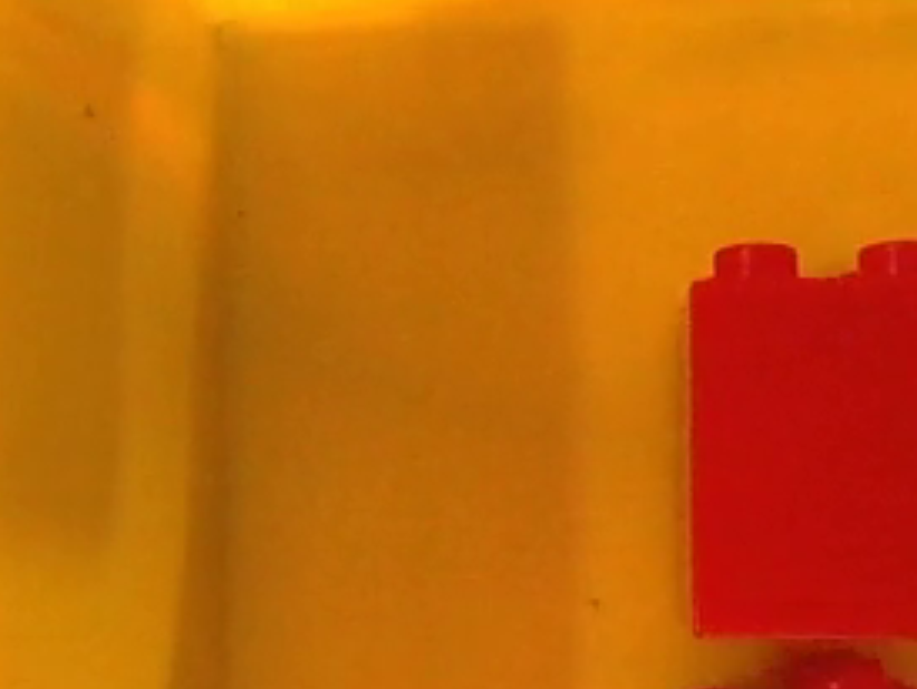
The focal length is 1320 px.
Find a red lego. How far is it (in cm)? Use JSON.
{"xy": [841, 389], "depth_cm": 14.1}
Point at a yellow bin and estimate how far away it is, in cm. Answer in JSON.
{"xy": [336, 18], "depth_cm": 17.9}
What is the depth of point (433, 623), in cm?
17.5
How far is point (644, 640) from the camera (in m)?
0.171
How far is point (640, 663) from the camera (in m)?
0.171
